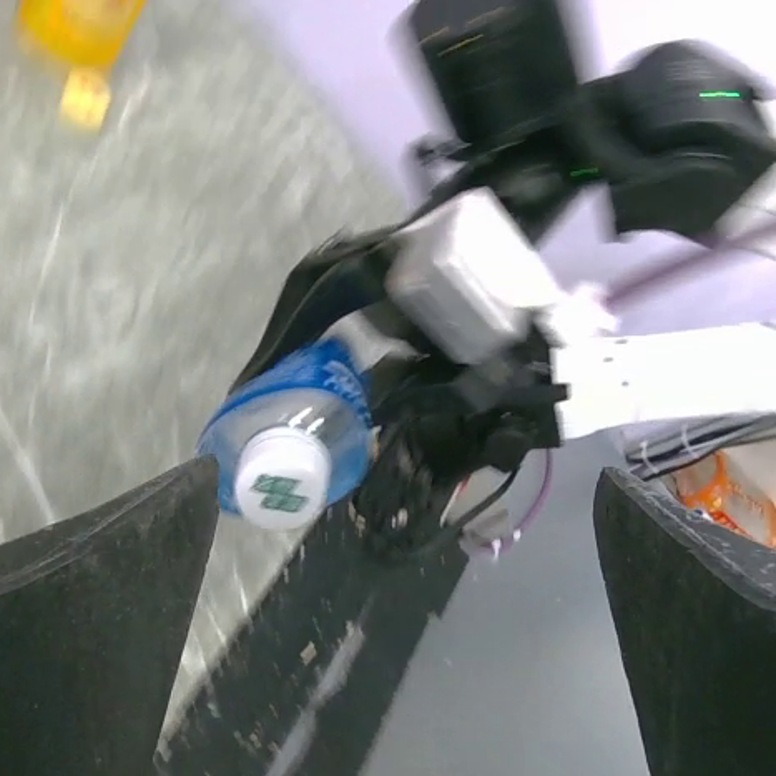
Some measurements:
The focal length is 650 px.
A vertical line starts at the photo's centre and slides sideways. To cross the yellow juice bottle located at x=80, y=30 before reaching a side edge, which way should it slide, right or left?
left
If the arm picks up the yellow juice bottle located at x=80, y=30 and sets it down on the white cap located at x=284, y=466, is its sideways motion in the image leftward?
no
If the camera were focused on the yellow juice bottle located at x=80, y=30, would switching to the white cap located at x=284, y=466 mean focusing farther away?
no
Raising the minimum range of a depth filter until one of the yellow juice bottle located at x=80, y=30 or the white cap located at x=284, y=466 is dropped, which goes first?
the white cap
